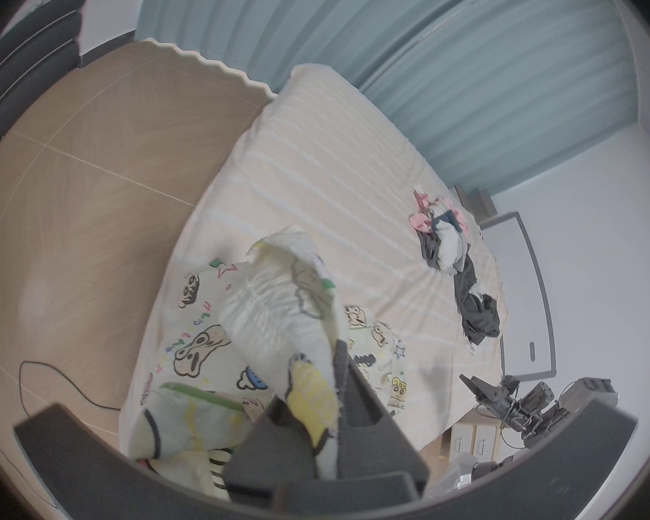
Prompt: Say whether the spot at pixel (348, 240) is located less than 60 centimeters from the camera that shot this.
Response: Yes

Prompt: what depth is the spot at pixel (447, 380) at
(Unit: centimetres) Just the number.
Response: 50.1

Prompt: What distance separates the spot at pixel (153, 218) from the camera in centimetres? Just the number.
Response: 51.0

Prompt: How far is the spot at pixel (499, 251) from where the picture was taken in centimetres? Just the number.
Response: 141.5

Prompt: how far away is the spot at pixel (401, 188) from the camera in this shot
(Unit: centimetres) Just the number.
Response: 66.5

